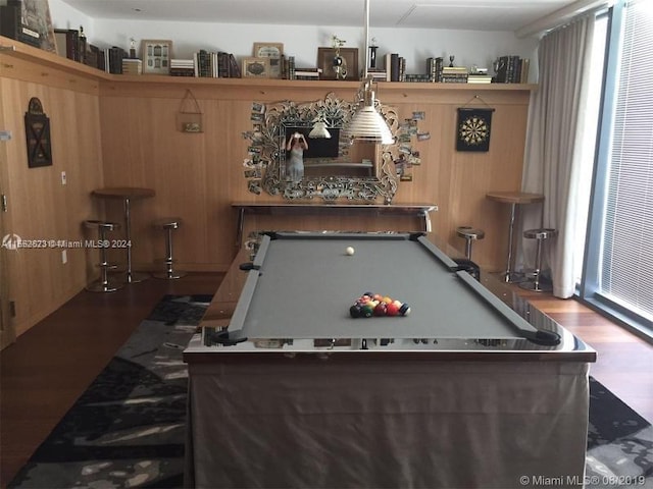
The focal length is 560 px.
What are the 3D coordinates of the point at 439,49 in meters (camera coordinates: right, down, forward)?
(1.21, -2.09, 5.96)

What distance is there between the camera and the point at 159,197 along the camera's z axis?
19.8 ft

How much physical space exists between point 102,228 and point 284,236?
233 cm

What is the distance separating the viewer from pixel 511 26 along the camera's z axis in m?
5.72

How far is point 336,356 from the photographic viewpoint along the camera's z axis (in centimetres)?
192

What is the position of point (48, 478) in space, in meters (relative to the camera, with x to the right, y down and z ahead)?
(-1.23, 1.03, 2.46)

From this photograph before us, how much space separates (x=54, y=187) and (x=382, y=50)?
352 cm

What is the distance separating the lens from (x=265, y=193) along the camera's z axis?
6039 mm

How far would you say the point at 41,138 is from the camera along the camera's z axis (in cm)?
450

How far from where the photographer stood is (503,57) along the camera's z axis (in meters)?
5.83

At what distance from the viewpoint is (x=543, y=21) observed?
5285mm

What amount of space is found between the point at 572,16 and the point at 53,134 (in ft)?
15.4

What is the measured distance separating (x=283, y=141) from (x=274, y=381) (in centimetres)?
425

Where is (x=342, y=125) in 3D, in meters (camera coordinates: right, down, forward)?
(0.17, -1.26, 5.89)

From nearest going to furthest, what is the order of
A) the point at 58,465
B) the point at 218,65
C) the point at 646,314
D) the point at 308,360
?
the point at 308,360 → the point at 58,465 → the point at 646,314 → the point at 218,65

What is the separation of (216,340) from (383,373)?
605mm

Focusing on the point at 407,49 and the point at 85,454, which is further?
the point at 407,49

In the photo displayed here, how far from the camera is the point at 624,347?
4.11 meters

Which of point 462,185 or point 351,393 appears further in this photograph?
point 462,185

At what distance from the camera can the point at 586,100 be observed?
502cm

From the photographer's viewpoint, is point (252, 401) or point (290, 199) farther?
point (290, 199)

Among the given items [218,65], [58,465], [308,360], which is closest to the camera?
[308,360]

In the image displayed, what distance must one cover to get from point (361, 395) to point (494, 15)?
175 inches
